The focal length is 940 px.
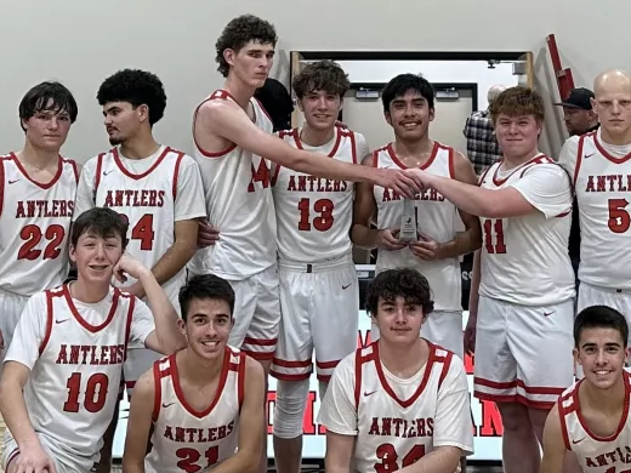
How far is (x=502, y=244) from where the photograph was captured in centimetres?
372

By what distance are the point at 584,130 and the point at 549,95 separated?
311 cm

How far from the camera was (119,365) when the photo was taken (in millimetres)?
3484

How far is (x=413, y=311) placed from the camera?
10.5 ft

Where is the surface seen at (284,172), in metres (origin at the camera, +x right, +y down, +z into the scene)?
(-0.13, -0.27, 4.00)

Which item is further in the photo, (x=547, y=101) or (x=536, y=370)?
(x=547, y=101)

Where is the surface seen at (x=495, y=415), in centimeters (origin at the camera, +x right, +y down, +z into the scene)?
(94, 94, 485)

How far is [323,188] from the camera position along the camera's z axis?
3993 mm

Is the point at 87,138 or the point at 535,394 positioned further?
the point at 87,138

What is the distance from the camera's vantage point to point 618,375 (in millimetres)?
3114

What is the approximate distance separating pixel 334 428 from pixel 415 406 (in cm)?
29

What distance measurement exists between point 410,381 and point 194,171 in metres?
1.27

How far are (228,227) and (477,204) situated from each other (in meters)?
1.05

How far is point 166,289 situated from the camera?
3.81 metres

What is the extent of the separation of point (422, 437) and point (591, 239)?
1.09m

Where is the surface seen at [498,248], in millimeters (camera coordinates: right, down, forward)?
(733, 46, 3730)

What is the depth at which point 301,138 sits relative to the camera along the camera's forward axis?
4.08 meters

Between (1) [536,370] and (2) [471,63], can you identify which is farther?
(2) [471,63]

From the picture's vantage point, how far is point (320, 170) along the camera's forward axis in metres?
3.77

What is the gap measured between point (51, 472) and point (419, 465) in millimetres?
1198

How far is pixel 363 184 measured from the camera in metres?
4.03
